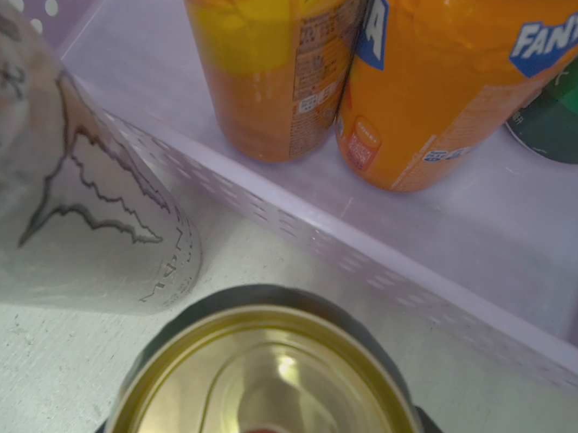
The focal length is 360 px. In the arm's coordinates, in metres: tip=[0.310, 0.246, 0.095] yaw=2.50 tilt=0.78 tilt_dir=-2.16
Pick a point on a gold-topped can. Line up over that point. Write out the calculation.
Gold-topped can: pixel (264, 421)
Spot straight below the gripper: (247, 422)
Error right in the image ~ 0.004 m
Error up in the image ~ 0.006 m
Image right, in the arm's axes = (cos(yaw), sin(yaw)) = (cos(2.50), sin(2.50)) = (-0.801, 0.598)
Image up, in the arm's axes = (-sin(yaw), cos(yaw)) = (-0.598, -0.801)
Move = error right * image right + error up * image up = 0.004 * (-0.801, 0.598) + 0.006 * (-0.598, -0.801) = (-0.007, -0.002) m
New position = tip + move = (0.310, 0.246) + (-0.007, -0.002) = (0.303, 0.244) m
Length of the move = sqrt((-0.007)**2 + (-0.002)**2) = 0.007 m
Lined up before the move (within 0.02 m)? 0.007 < 0.02, so yes
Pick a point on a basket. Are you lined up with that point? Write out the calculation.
Basket: pixel (506, 254)
Spot straight below the gripper: (247, 422)
Error right in the image ~ 0.126 m
Error up in the image ~ 0.059 m
Image right, in the arm's axes = (cos(yaw), sin(yaw)) = (cos(2.50), sin(2.50)) = (-0.801, 0.598)
Image up, in the arm's axes = (-sin(yaw), cos(yaw)) = (-0.598, -0.801)
Move = error right * image right + error up * image up = 0.126 * (-0.801, 0.598) + 0.059 * (-0.598, -0.801) = (-0.136, 0.028) m
New position = tip + move = (0.310, 0.246) + (-0.136, 0.028) = (0.174, 0.274) m
Length of the move = sqrt((-0.136)**2 + 0.028**2) = 0.139 m
Lined up (within 0.02 m)? 0.139 >= 0.02, so no
